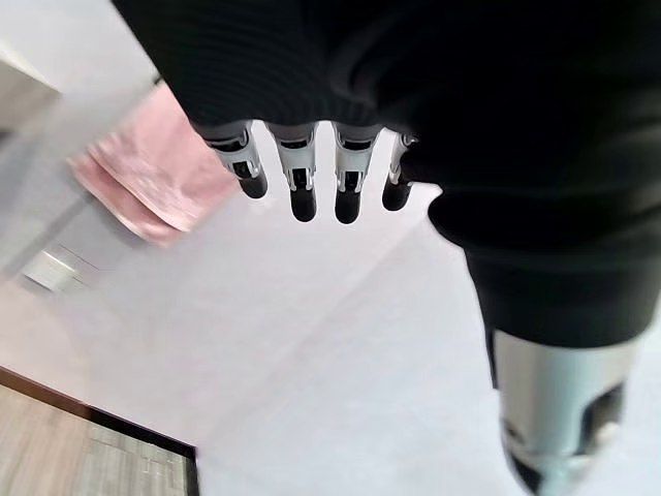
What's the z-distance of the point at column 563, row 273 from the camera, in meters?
0.065 meters
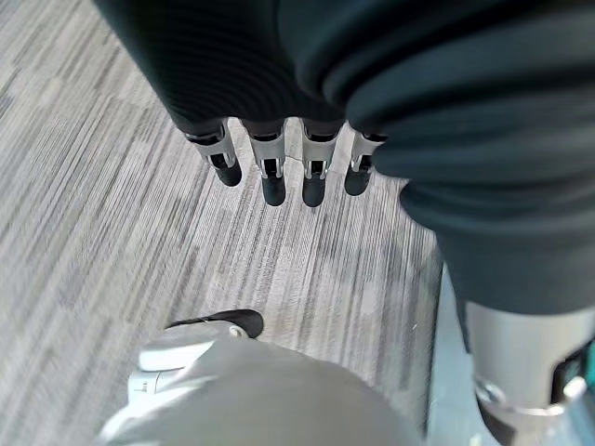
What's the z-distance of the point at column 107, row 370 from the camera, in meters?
0.484 meters
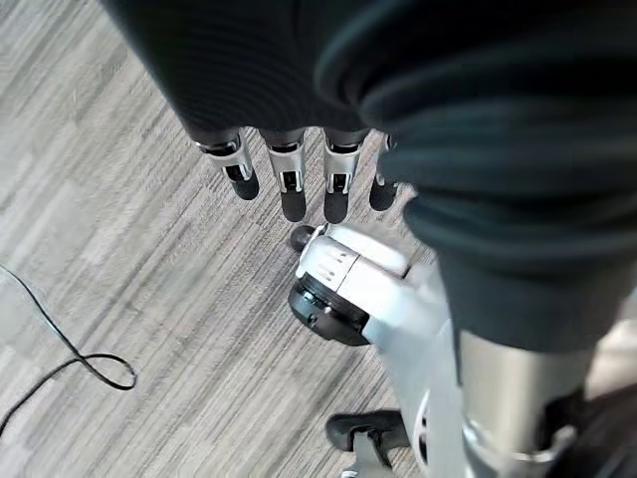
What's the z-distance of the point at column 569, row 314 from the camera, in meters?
0.065 meters
